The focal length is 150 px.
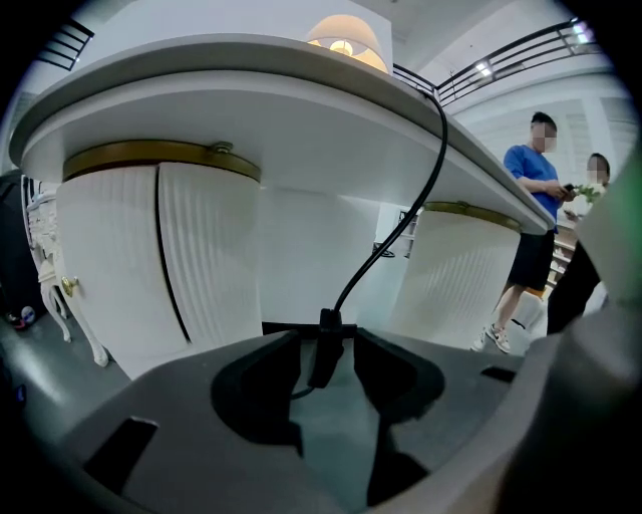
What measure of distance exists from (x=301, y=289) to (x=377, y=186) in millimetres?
538

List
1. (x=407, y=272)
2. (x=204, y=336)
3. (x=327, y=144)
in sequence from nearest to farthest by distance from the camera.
(x=327, y=144), (x=204, y=336), (x=407, y=272)

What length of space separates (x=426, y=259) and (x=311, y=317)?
60.3cm

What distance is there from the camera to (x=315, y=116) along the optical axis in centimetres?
8.5

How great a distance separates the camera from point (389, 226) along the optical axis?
3446 millimetres

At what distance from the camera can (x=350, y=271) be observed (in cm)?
69.6

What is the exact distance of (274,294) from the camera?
2.220 feet

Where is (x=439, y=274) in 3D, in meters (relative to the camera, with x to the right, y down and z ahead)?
(0.264, 0.041, 0.293)

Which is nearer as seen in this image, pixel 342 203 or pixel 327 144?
pixel 327 144

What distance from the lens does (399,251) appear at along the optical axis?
364.8 centimetres

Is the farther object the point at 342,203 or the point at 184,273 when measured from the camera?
the point at 342,203

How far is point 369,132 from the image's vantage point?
0.096 m

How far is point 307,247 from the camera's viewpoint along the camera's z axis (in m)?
0.634

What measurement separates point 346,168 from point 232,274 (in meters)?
0.246

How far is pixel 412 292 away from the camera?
0.366 metres

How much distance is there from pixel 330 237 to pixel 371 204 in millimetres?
229

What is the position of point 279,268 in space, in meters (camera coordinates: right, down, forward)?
(-0.189, 0.053, 0.644)

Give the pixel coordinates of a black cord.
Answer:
[403, 223]
